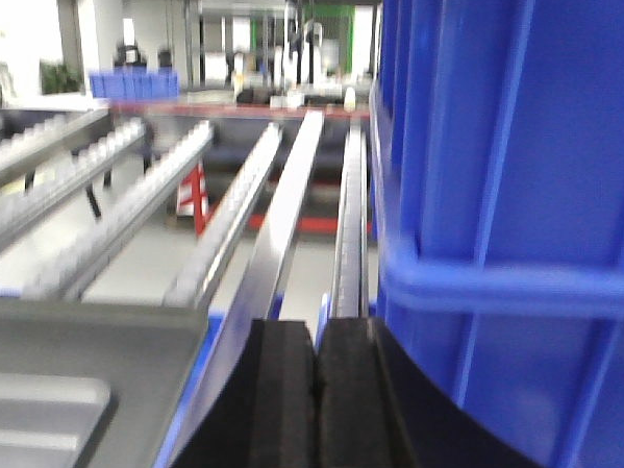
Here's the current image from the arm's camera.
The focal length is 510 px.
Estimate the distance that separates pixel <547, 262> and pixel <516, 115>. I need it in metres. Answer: approx 0.072 metres
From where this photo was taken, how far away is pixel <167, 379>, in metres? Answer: Roughly 0.400 metres from the viewpoint.
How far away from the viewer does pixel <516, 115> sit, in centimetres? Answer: The camera is 21.6 centimetres from pixel <516, 115>.
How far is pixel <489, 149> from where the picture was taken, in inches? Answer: I'd say 8.9 inches.
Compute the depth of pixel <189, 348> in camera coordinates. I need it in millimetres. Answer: Roughly 434 millimetres from the viewpoint.
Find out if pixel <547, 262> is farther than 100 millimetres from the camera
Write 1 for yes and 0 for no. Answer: 1
